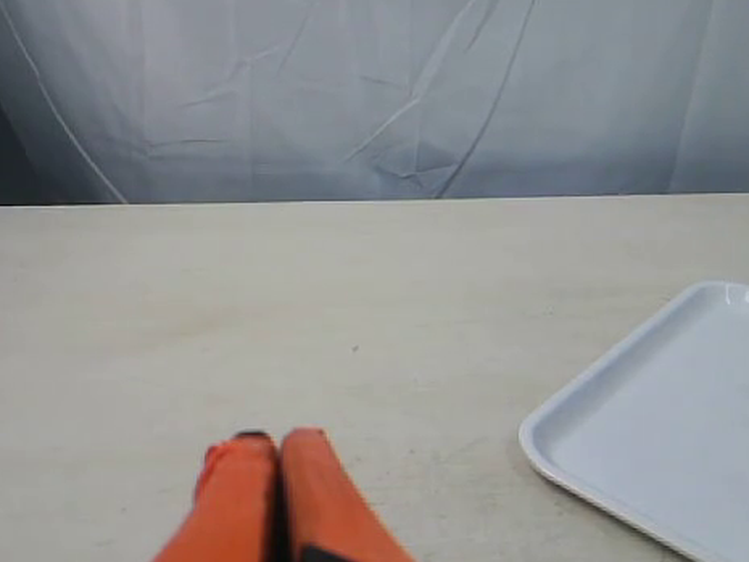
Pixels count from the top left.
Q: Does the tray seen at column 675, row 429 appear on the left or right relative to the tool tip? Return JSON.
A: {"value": "right"}
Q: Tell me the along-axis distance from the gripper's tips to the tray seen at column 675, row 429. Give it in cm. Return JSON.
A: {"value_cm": 28.1}
